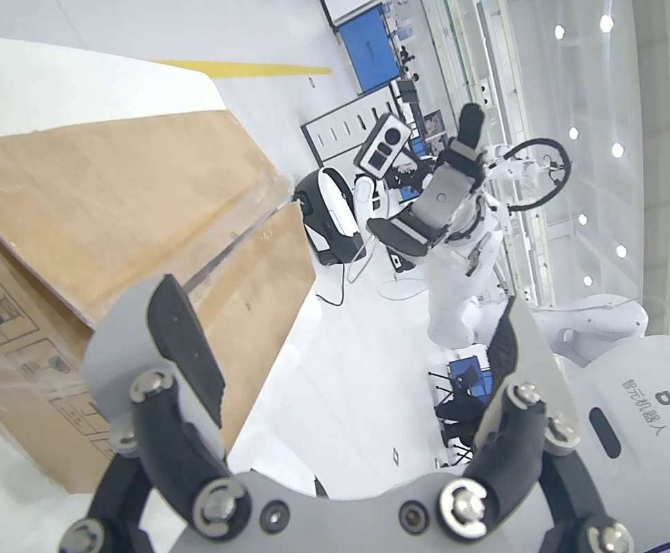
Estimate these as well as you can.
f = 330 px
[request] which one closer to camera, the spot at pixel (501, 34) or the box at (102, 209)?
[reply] The box at (102, 209)
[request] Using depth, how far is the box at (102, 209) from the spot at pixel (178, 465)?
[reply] 0.18 m
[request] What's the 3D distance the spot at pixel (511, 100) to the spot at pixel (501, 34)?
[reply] 1.06 m
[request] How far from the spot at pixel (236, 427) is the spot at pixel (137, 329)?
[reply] 0.20 m
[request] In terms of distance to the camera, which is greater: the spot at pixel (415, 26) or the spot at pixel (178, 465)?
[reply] The spot at pixel (415, 26)
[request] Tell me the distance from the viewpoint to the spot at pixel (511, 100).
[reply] 5.72 m
